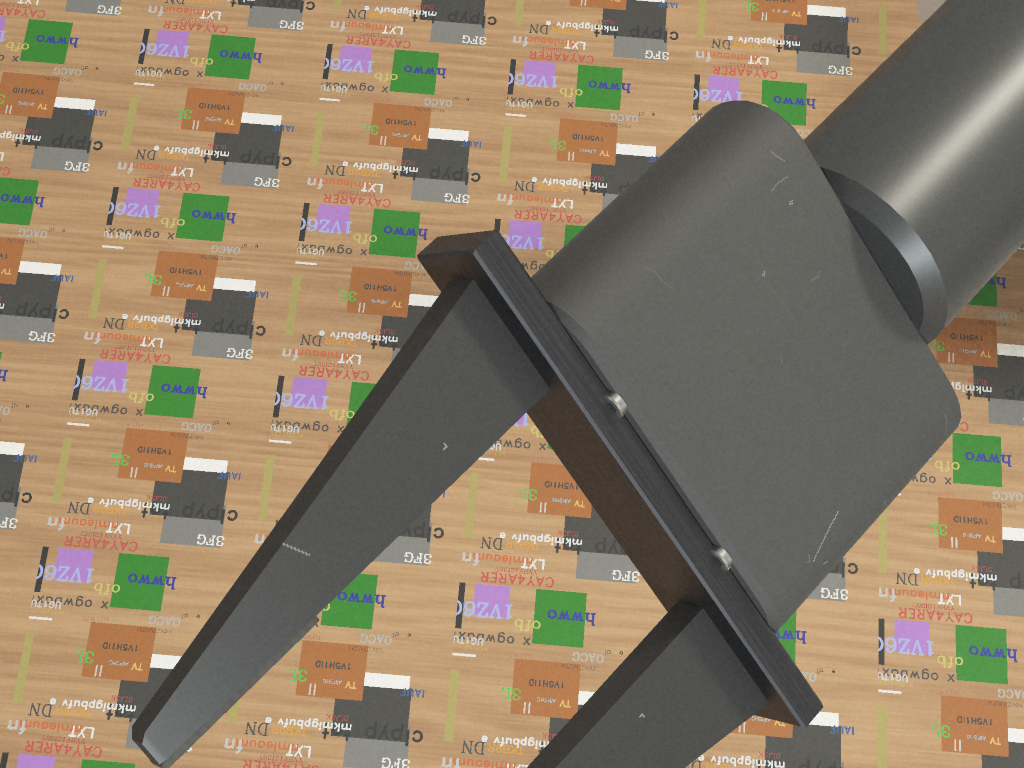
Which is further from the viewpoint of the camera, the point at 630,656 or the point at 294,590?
the point at 630,656

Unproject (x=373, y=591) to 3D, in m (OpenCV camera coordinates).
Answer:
(-0.104, 0.157, 1.449)

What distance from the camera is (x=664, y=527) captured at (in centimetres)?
32.0

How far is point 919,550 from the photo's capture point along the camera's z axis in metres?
1.474

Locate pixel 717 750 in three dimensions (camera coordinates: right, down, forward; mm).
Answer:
(150, 268, 1405)

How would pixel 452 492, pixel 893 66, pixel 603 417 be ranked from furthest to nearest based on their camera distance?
pixel 452 492
pixel 893 66
pixel 603 417

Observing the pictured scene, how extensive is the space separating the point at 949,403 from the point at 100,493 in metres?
1.199

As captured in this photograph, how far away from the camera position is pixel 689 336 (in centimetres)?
31.8

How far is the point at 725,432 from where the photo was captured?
1.057 feet

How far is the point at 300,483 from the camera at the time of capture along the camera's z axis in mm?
1485

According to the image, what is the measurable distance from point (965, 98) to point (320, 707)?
112.7cm

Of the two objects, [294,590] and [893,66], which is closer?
[294,590]

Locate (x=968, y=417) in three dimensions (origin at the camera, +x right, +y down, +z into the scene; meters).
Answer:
(0.362, 0.027, 1.523)

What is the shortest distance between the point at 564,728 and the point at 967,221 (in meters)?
0.113

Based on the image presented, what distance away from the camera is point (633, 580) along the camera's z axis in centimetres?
145.8

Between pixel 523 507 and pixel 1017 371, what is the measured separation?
16.32 inches

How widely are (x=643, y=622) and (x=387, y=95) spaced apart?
0.509m

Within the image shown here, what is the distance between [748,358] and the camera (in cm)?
32.4

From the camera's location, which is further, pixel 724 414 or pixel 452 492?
pixel 452 492

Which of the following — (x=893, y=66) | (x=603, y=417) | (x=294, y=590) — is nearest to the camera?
(x=294, y=590)

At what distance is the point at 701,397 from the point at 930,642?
1175mm

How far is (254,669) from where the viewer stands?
11.36 inches

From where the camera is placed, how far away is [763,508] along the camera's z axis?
326 millimetres
